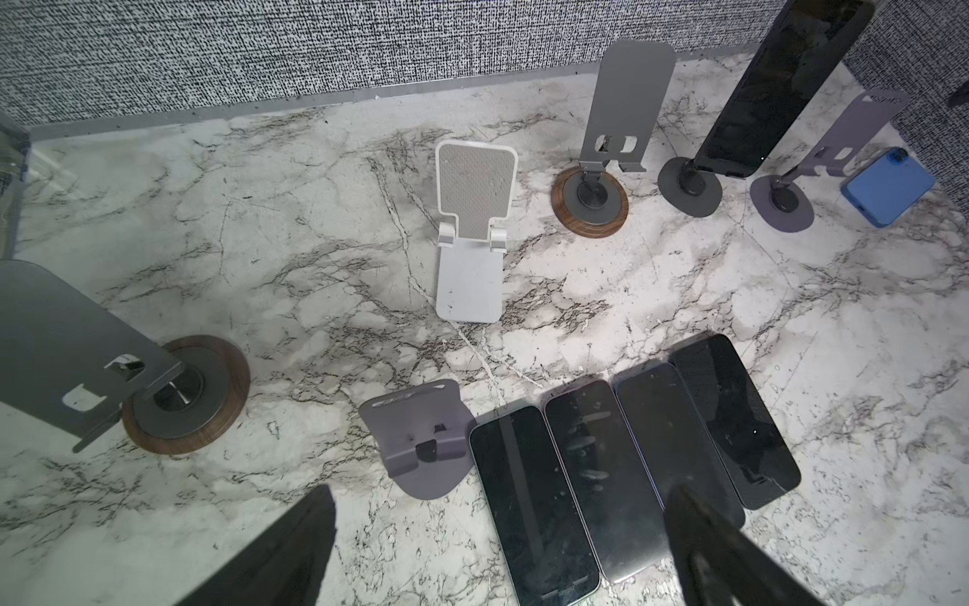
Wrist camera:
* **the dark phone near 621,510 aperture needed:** 6.9 cm
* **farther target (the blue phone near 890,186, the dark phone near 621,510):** The blue phone
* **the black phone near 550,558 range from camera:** 27.7 cm
